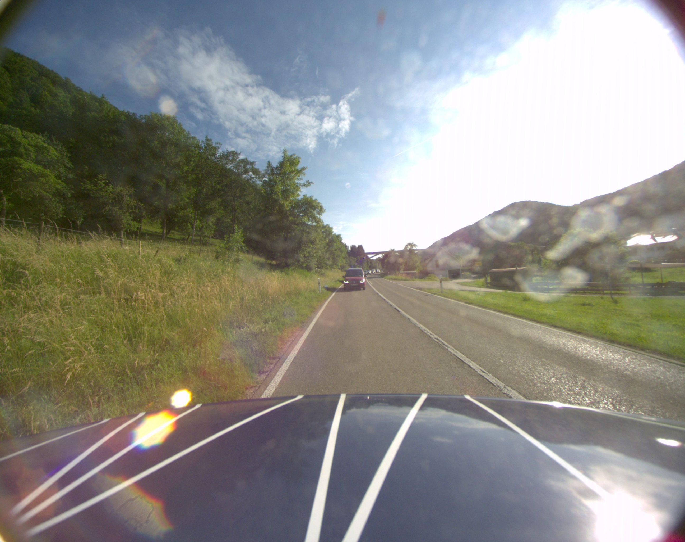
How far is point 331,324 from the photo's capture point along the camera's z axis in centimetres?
762

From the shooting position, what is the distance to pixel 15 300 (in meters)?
4.71

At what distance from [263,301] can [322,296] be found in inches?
187

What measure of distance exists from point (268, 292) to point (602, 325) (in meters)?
12.3

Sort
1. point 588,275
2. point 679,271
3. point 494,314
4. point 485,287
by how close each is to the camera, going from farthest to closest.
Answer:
1. point 679,271
2. point 588,275
3. point 485,287
4. point 494,314

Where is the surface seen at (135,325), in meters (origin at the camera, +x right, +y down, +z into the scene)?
(-4.35, 1.08, 5.02)

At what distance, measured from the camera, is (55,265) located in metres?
6.15

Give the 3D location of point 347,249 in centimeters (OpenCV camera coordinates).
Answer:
(94, -604, 6060)

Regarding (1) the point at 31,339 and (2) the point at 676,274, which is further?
(2) the point at 676,274

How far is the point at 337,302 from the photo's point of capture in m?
12.7

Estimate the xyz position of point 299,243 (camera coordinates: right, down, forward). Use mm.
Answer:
(-4487, -3123, 24545)

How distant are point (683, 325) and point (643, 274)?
5847cm

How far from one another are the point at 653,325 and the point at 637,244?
325 feet

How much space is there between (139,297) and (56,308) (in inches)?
61.4

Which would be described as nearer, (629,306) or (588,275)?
(629,306)

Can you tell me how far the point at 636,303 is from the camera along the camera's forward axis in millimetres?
13436

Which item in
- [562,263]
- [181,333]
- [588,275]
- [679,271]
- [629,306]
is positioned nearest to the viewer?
[181,333]

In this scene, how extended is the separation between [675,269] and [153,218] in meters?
105

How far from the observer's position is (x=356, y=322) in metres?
7.71

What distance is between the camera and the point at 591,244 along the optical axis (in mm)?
39403

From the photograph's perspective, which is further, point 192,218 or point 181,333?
point 192,218

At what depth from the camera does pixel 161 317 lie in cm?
588

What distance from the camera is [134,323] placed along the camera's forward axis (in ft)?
15.4
